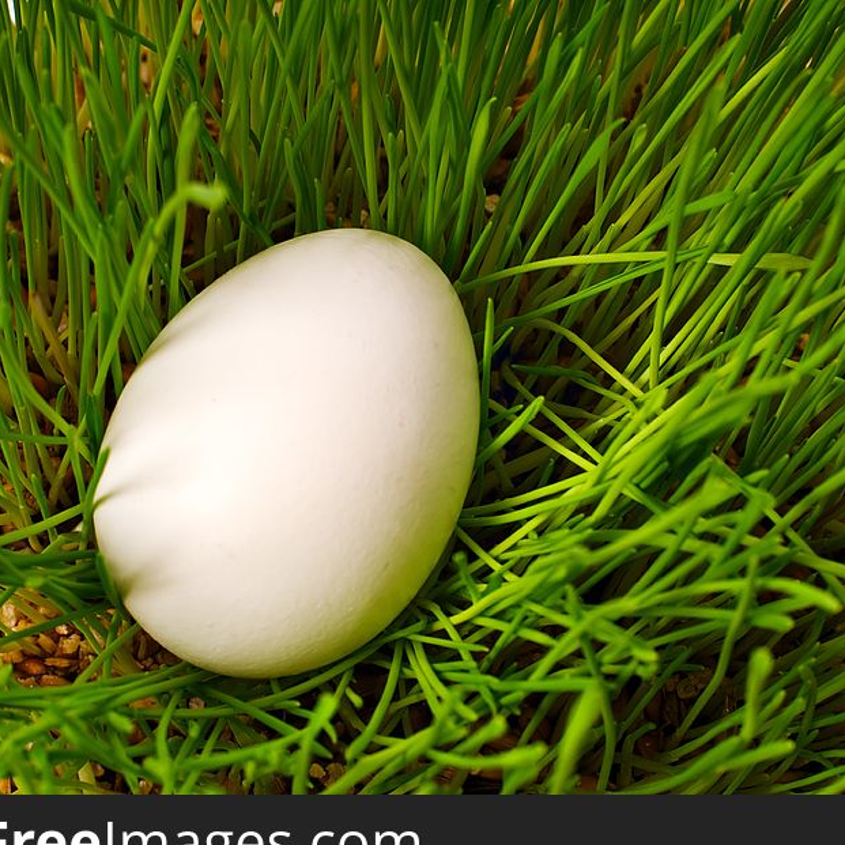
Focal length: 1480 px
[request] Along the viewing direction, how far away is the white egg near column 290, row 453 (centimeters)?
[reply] Roughly 16.9 cm from the viewpoint.
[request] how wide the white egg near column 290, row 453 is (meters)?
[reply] 0.041 m wide.
